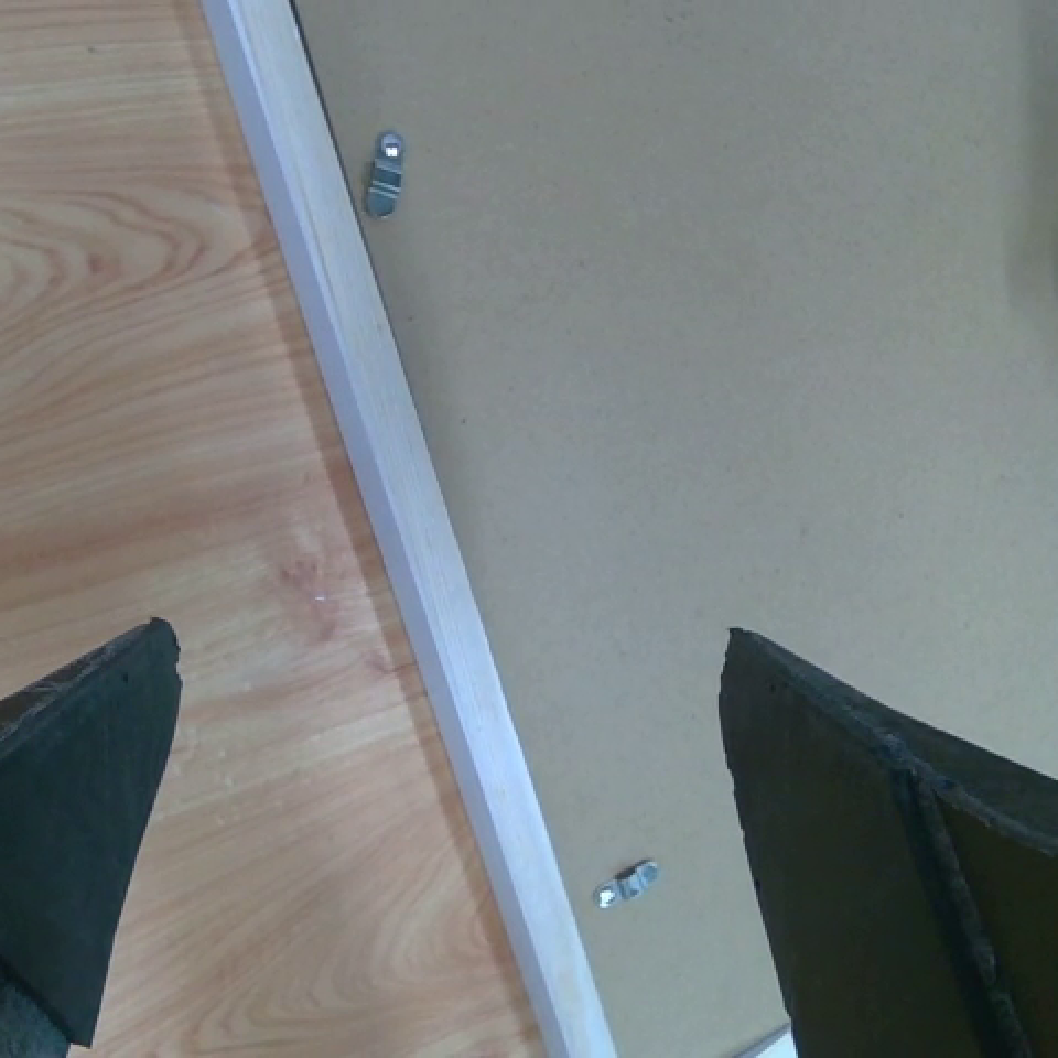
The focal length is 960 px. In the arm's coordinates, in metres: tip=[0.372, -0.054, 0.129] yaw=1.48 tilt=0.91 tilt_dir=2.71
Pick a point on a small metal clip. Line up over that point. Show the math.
Small metal clip: pixel (386, 159)
Where the gripper would land: (268, 579)
Error right in the image ≈ 0.029 m
Error up in the image ≈ 0.113 m
Image right, in the arm's axes = (cos(yaw), sin(yaw)) = (cos(1.48), sin(1.48)) = (0.091, 0.996)
Image up, in the arm's axes = (-sin(yaw), cos(yaw)) = (-0.996, 0.091)
Move = error right · image right + error up · image up = 0.029 · (0.091, 0.996) + 0.113 · (-0.996, 0.091) = (-0.110, 0.039) m
New position = tip + move = (0.372, -0.054) + (-0.110, 0.039) = (0.262, -0.015) m
Distance to move = √((-0.110)² + 0.039²) = 0.117 m
Lined up before the move (within 0.02 m)? 0.117 ≥ 0.02, so no
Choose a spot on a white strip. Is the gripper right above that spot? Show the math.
White strip: pixel (355, 340)
Where the gripper would land: (268, 579)
Error right in the image ≈ 0.021 m
Error up in the image ≈ 0.064 m
Image right, in the arm's axes = (cos(yaw), sin(yaw)) = (cos(1.48), sin(1.48)) = (0.091, 0.996)
Image up, in the arm's axes = (-sin(yaw), cos(yaw)) = (-0.996, 0.091)
Move = error right · image right + error up · image up = 0.021 · (0.091, 0.996) + 0.064 · (-0.996, 0.091) = (-0.062, 0.027) m
New position = tip + move = (0.372, -0.054) + (-0.062, 0.027) = (0.310, -0.027) m
Distance to move = √((-0.062)² + 0.027²) = 0.068 m
Lined up (within 0.02 m)? 0.068 ≥ 0.02, so no
